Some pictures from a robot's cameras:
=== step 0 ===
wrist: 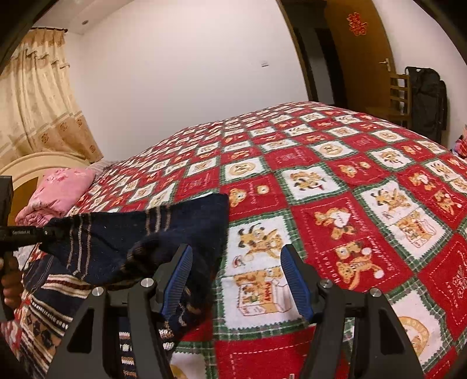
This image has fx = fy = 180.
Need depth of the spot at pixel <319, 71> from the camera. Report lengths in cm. 266.2
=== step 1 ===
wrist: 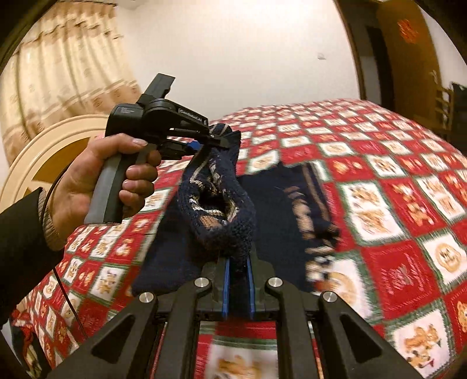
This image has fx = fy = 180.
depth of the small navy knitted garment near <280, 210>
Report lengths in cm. 24.7
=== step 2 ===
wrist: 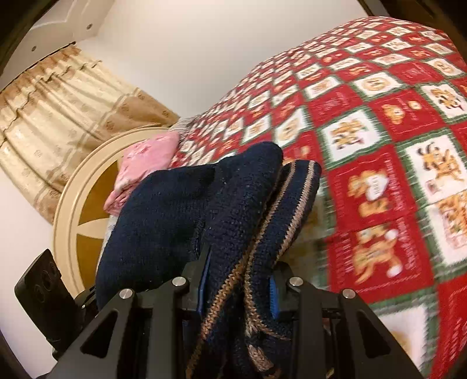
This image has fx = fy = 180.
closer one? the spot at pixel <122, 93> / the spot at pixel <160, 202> spot at pixel <160, 202>
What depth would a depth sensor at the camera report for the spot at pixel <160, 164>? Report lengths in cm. 89.3
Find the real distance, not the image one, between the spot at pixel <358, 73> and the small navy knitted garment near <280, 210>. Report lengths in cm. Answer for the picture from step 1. 239.9
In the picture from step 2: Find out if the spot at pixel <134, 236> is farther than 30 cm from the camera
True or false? False.
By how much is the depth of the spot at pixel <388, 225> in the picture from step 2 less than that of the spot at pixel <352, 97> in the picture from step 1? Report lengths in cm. 144.4
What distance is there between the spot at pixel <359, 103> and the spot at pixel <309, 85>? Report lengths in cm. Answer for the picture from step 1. 117.0
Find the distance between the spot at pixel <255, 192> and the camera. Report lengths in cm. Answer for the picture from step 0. 27.2
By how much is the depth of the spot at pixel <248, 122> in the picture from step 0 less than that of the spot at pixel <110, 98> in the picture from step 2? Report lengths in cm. 33.6
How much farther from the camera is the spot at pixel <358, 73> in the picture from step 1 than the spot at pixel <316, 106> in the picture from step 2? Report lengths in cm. 109.4
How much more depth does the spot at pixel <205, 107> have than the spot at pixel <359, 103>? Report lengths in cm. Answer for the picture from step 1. 110.1
